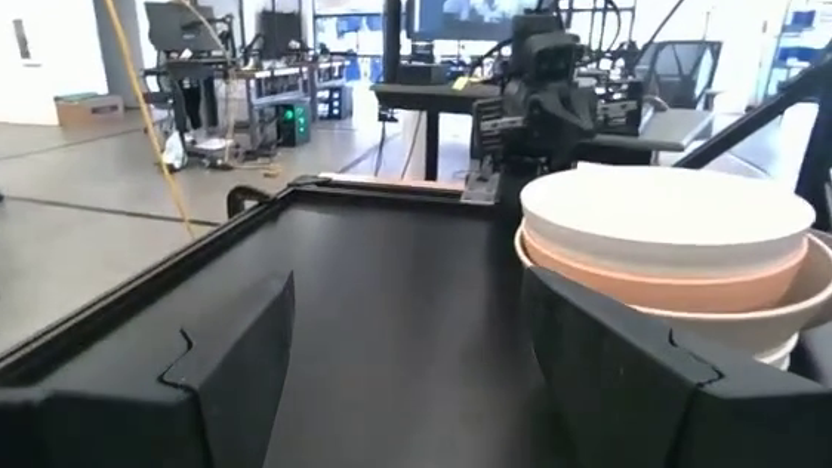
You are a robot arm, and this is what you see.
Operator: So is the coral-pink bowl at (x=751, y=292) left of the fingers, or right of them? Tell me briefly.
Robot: Right, no doubt.
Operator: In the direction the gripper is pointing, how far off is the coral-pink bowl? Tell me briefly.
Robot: Looks like 112 mm.
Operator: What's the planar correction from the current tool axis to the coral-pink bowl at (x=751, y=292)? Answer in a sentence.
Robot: The gripper should go 180 mm to the right and 64 mm down.
